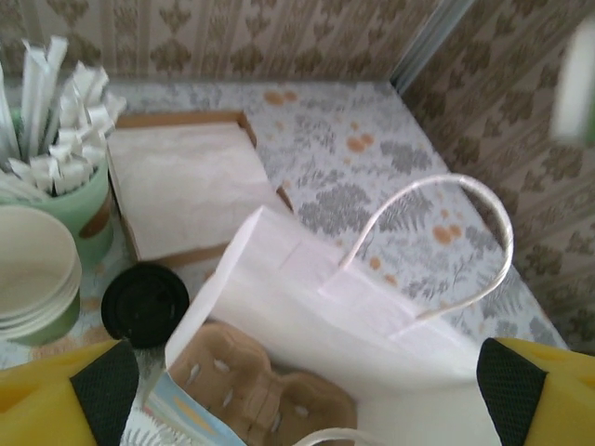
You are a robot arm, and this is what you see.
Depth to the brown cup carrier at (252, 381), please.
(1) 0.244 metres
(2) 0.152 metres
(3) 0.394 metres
(3) 0.394 metres
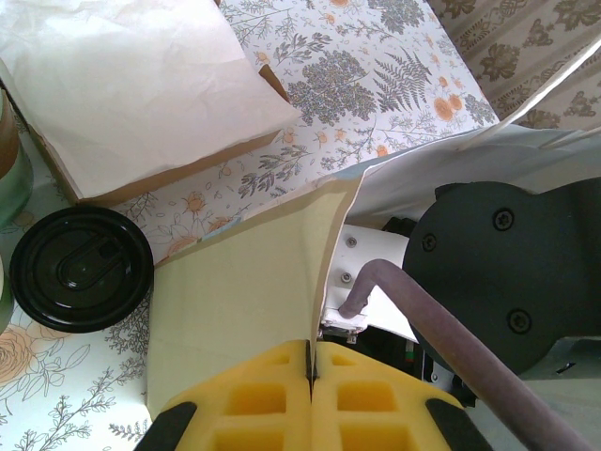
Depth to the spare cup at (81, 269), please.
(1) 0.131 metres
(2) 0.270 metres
(2) 0.270 metres
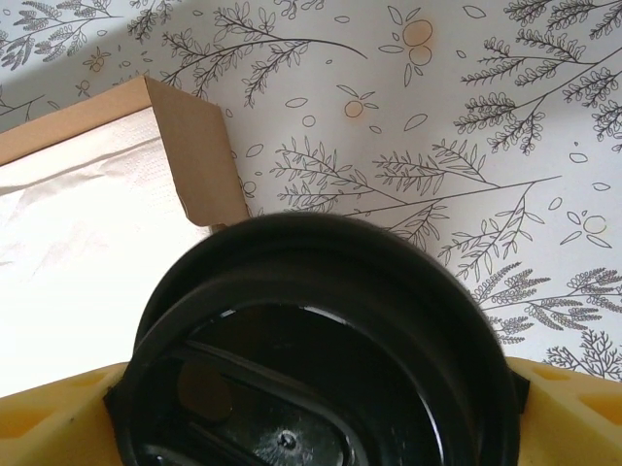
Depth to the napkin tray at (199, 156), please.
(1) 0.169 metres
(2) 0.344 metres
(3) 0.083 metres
(1) 0.169 metres
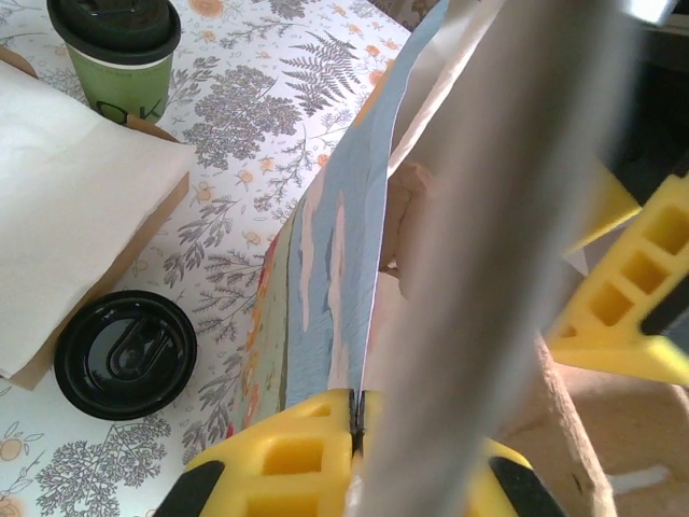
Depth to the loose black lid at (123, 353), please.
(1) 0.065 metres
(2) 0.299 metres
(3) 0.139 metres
(2) 0.299 metres
